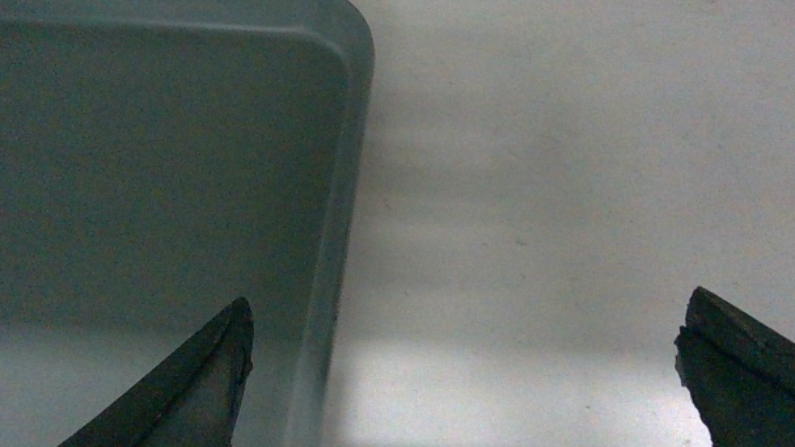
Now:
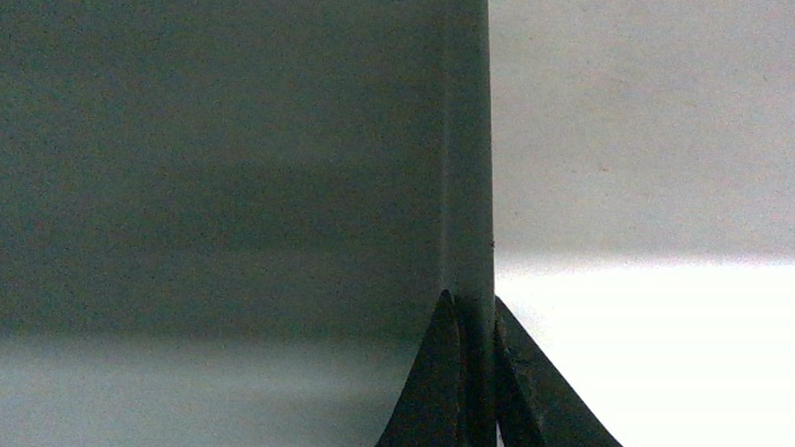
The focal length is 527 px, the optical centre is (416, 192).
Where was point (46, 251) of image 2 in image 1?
out of view
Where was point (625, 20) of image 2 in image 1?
[557, 61]
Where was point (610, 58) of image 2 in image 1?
[537, 102]
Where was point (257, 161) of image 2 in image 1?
out of view
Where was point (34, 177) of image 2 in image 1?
out of view
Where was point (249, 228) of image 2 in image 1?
out of view
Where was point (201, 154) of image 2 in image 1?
out of view
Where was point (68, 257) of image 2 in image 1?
out of view
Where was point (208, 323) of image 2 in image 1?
out of view
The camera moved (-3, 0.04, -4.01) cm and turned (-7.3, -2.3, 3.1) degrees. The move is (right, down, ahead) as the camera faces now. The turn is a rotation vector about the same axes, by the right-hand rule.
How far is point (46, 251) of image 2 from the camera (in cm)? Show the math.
Match in image 1: out of view, so can't triangulate
Depth by eye ≈ 11.5 cm
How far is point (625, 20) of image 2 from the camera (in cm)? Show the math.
Match in image 1: (557, 61)
Lens distortion: small
With the camera's turn undone = (557, 61) rotated by (7.3, 2.3, -3.1) degrees = (577, -24)
Disparity in x = 577 − 625 = -48 px
Pixels from centre = 577 − 416 = 161 px
Depth = (focal length × move right − pixels from centre × move ahead) / disparity = (527 × (-3) − 161 × (-4.01)) / (-48) = (-1581 − (-645.61)) / (-48) = -935.39 / (-48) = 19.5 cm
